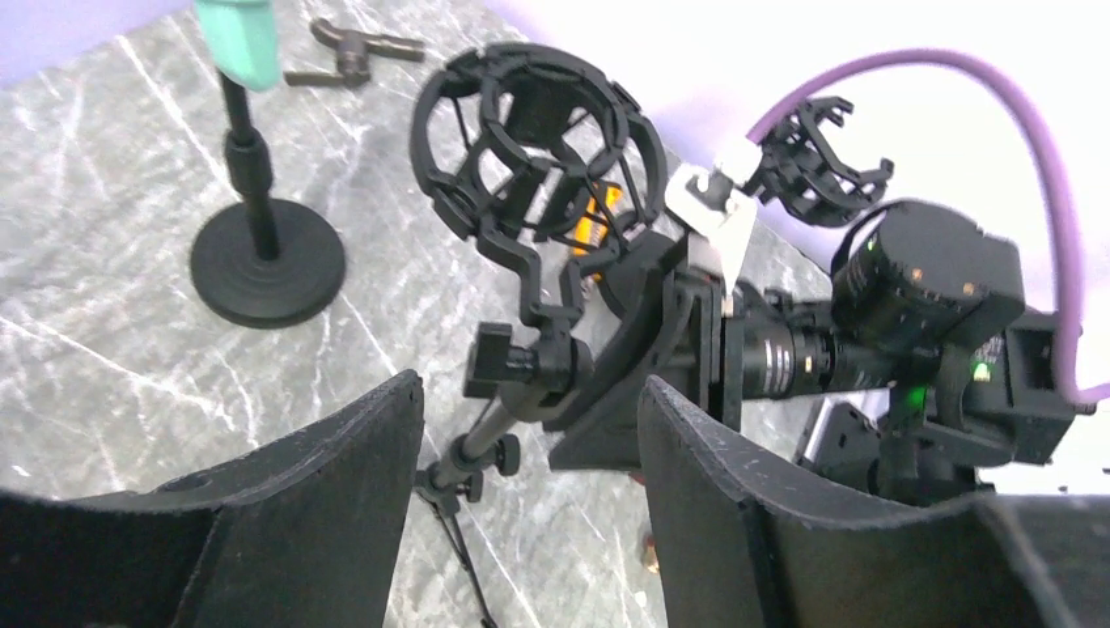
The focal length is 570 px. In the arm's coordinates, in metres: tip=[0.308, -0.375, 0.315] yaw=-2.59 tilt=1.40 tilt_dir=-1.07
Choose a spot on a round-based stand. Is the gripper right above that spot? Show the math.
Round-based stand: at (267, 295)
Spot straight below the gripper: (408, 535)
Gap right in the picture ≈ -0.125 m
Gap up in the picture ≈ 0.157 m
Picture right, in the arm's axes = (cos(yaw), sin(yaw)) = (cos(-2.59), sin(-2.59)) = (-0.852, -0.524)
Picture up, in the arm's axes = (-sin(yaw), cos(yaw)) = (0.524, -0.852)
Move = gap right · picture right + gap up · picture up = -0.125 · (-0.852, -0.524) + 0.157 · (0.524, -0.852) = (0.189, -0.068) m
Target = tip + move = (0.308, -0.375) + (0.189, -0.068) = (0.497, -0.443) m
Distance to move = √(0.189² + (-0.068)²) = 0.201 m
Lined up (within 0.02 m)? 0.201 ≥ 0.02, so no
